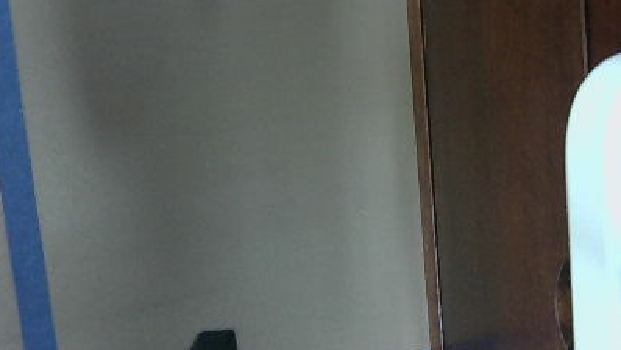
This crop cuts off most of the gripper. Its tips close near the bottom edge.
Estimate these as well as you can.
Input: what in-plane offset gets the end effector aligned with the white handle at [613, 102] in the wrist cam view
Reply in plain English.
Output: For a straight-on approach to the white handle at [613, 102], shift the end effector 1 inch right and 2 inches up.
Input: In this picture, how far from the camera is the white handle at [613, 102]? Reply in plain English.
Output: From the viewpoint of this photo, the white handle at [613, 102] is 5 inches away.
